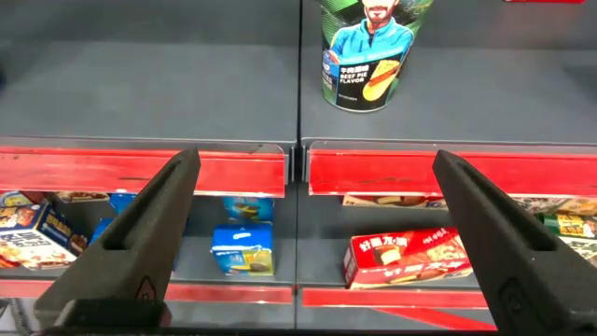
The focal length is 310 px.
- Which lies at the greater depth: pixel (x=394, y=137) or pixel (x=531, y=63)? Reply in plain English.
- My answer is pixel (x=531, y=63).
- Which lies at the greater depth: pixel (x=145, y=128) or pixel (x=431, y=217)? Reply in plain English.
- My answer is pixel (x=431, y=217).
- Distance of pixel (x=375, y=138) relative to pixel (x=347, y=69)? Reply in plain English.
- That's roughly 6 cm.
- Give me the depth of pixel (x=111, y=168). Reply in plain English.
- Close to 25 cm.
